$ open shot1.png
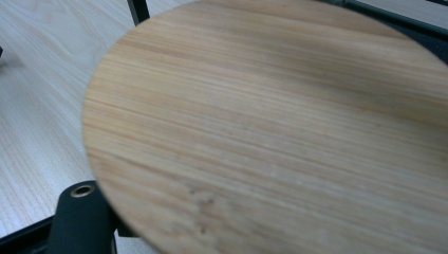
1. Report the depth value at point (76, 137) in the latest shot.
Estimated at 15.1 centimetres.
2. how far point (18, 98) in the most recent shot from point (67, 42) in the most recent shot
About 7.7 centimetres apart.
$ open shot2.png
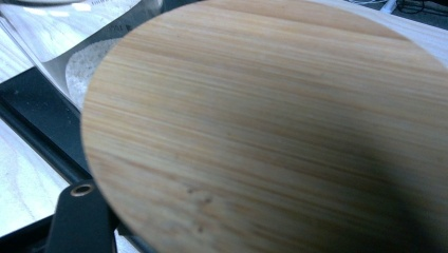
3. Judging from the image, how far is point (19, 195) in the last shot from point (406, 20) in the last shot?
Approximately 37.6 centimetres.
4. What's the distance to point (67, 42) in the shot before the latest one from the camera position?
Approximately 22.1 centimetres.
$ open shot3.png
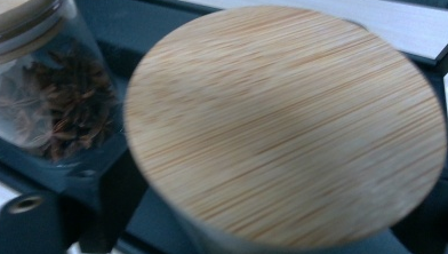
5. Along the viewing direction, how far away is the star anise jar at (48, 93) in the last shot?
That's 11.1 centimetres.
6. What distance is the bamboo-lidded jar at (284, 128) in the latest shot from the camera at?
Close to 6.7 centimetres.
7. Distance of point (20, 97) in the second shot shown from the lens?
Estimated at 15.6 centimetres.
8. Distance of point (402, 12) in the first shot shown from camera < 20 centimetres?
No
